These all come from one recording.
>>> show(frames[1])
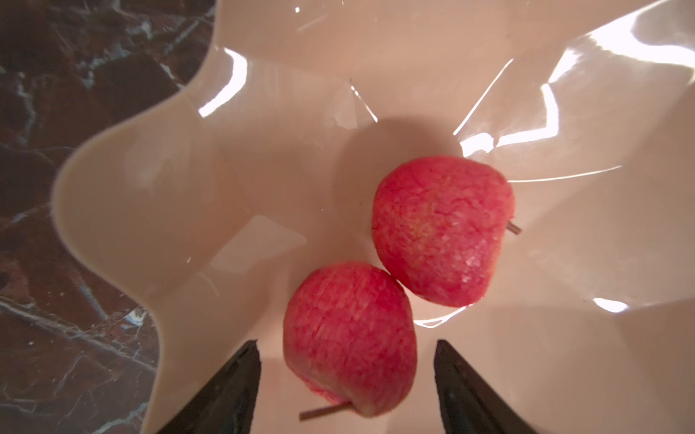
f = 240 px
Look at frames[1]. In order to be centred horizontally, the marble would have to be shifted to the right.
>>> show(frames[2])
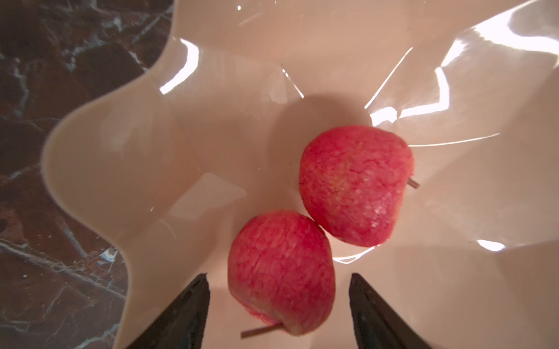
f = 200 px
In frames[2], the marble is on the left.
